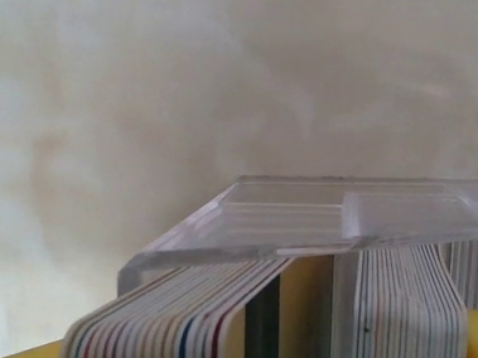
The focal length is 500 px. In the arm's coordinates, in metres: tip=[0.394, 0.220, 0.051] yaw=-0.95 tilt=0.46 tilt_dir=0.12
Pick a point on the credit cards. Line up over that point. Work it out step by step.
Credit cards: pixel (167, 346)
Spot straight below the gripper: (307, 335)
Offset right in the image ≈ -0.024 m
Offset up in the image ≈ 0.016 m (as if seen from straight overhead; perspective puts the point's pixel below the landing spot)
Image right, in the arm's axes = (cos(yaw), sin(yaw)) = (cos(-0.95), sin(-0.95)) = (0.582, -0.813)
Image up, in the arm's axes = (-sin(yaw), cos(yaw)) = (0.813, 0.582)
Move = offset right * image right + offset up * image up = -0.024 * (0.582, -0.813) + 0.016 * (0.813, 0.582) = (-0.001, 0.029) m
Target = tip + move = (0.394, 0.220) + (-0.001, 0.029) = (0.393, 0.249) m
Length of the move = sqrt((-0.001)^2 + 0.029^2) = 0.029 m
Lined up already (within 0.02 m)? 0.029 >= 0.02, so no
